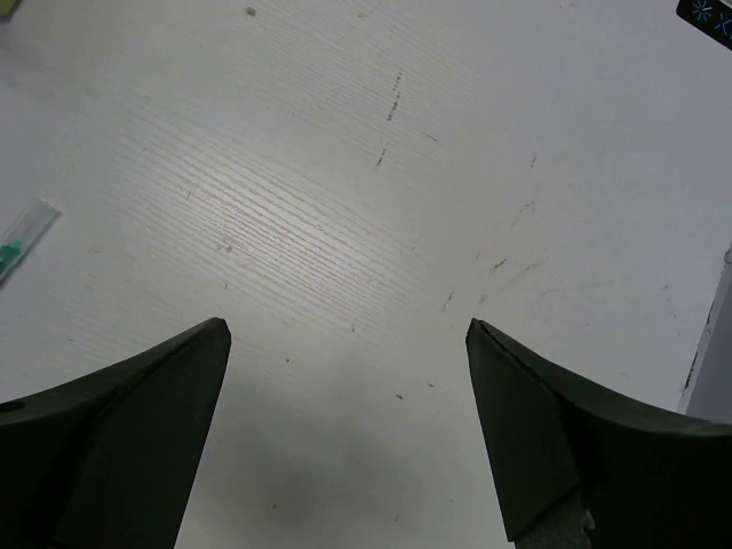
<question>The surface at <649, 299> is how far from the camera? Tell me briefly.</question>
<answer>Around 32.0 cm.</answer>
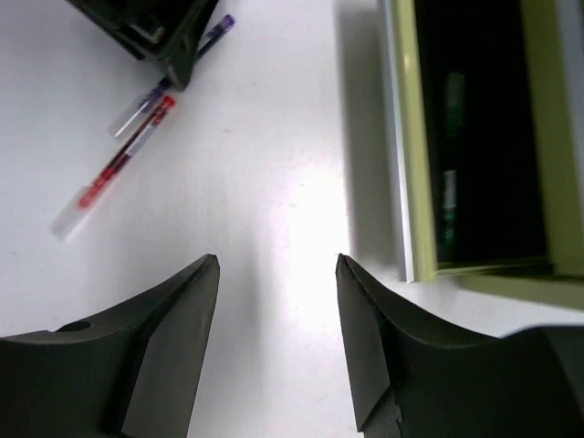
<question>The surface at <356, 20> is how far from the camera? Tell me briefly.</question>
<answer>Around 32.1 cm.</answer>
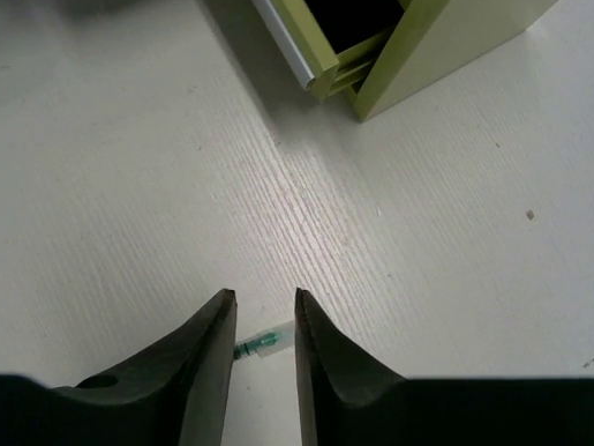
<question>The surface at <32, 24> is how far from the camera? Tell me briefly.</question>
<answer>Around 30.6 cm.</answer>
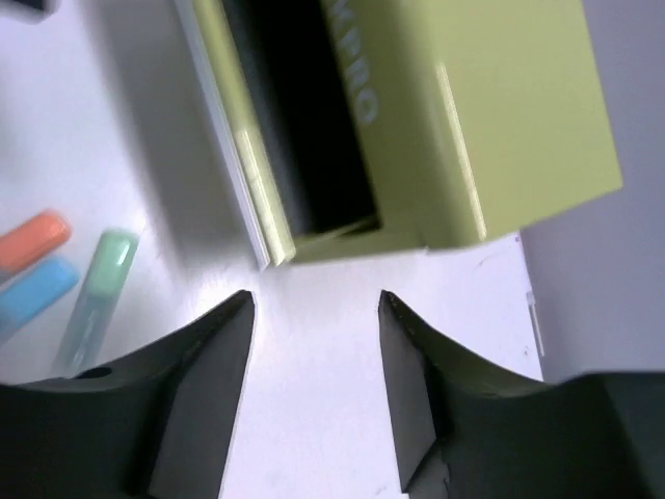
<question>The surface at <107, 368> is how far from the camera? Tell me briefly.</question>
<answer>Around 8.0 cm.</answer>
